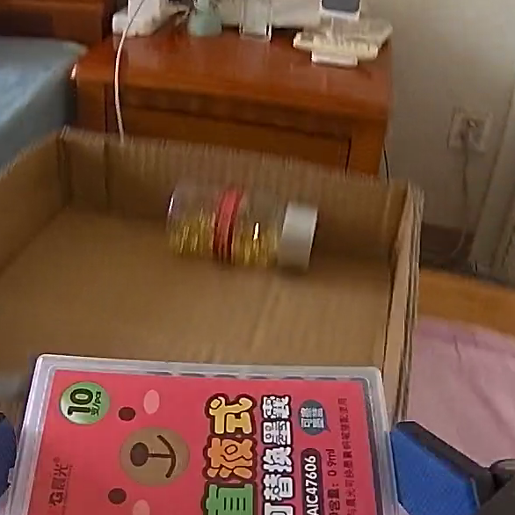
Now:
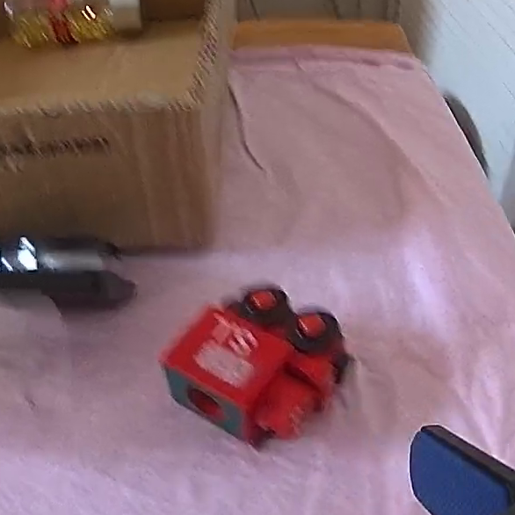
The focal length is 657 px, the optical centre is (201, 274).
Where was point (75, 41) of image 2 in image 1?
[232, 264]
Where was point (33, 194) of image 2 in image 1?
out of view
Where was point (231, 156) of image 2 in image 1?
hidden
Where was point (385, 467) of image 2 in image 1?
out of view
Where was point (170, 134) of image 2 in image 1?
out of view
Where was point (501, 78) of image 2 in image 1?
out of view
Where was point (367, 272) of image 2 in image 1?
out of view
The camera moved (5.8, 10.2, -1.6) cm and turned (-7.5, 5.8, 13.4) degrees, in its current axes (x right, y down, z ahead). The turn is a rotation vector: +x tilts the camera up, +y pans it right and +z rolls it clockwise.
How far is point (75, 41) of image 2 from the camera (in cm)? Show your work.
In image 1: (232, 264)
Lens distortion: too large to triangulate
Depth ≈ 44.1 cm
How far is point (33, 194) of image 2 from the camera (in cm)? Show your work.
In image 1: out of view, so can't triangulate
Depth ≈ 27.2 cm
